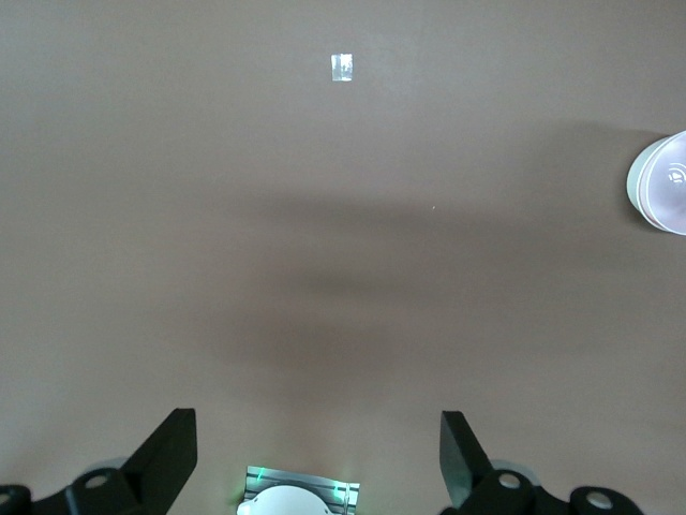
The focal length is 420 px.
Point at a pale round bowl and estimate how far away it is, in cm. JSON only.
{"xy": [665, 181], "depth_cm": 47.4}
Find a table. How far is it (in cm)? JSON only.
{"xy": [315, 425], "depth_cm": 68.2}
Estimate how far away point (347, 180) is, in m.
0.545
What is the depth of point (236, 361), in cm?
65.3
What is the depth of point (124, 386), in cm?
68.9
